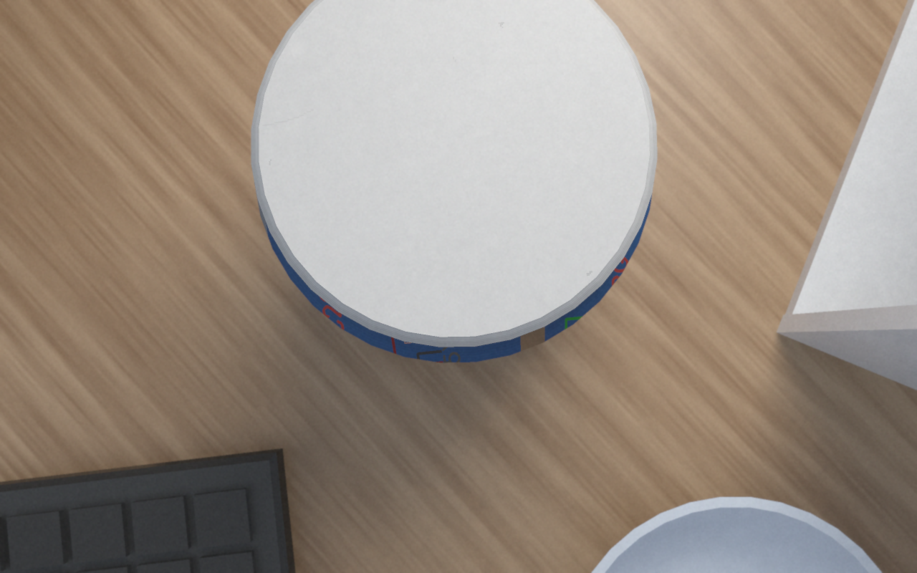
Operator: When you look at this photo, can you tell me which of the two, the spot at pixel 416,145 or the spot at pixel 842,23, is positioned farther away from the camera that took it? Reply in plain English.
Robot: The spot at pixel 842,23.
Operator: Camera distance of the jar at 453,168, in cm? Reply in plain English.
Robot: 17.3 cm.
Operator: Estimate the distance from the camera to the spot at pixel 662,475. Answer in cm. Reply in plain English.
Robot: 28.3 cm, roughly.
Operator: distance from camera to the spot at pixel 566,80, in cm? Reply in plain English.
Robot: Approximately 17.4 cm.
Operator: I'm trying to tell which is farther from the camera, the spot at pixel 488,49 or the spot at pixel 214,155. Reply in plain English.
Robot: The spot at pixel 214,155, by depth.
